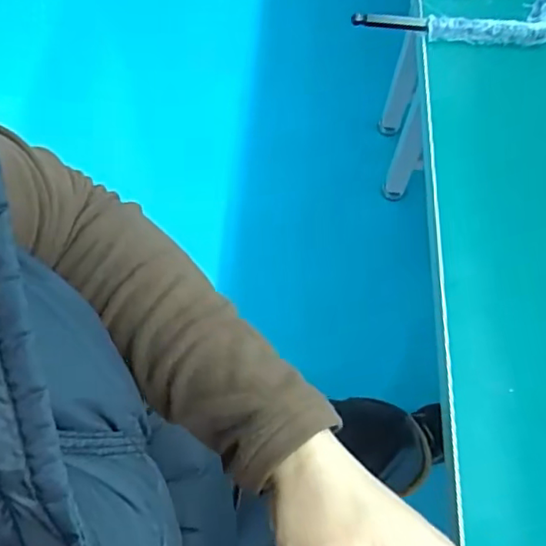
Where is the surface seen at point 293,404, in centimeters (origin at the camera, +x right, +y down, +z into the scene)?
(0.9, 5.7, 25.3)

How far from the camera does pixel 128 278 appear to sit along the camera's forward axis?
29.8 centimetres

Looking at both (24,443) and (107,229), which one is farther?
(107,229)

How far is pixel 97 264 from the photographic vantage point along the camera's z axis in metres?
0.304

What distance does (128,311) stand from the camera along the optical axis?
29.1cm

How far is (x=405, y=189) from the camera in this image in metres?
1.290

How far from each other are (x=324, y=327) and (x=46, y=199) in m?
1.311

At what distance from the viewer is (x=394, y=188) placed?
1.291m

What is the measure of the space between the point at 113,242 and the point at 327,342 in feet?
4.167

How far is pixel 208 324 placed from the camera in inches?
11.27

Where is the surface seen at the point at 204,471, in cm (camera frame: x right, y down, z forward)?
(-4.6, 13.5, 39.4)

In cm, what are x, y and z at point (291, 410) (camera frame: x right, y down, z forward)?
(0.8, 5.9, 25.1)

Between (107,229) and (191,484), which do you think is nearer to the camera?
(107,229)

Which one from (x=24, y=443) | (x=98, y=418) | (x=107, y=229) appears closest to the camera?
(x=24, y=443)

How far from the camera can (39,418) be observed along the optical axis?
0.363ft

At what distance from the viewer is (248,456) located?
25.3 centimetres

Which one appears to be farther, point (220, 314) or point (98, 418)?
point (220, 314)

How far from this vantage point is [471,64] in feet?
1.748

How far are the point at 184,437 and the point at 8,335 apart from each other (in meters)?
0.295

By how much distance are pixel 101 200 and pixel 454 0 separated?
15.56 inches

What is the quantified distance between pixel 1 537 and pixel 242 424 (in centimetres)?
13.0

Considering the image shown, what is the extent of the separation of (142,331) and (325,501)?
121 millimetres

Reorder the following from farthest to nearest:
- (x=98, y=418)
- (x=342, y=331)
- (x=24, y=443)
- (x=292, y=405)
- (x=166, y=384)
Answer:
(x=342, y=331), (x=166, y=384), (x=292, y=405), (x=98, y=418), (x=24, y=443)
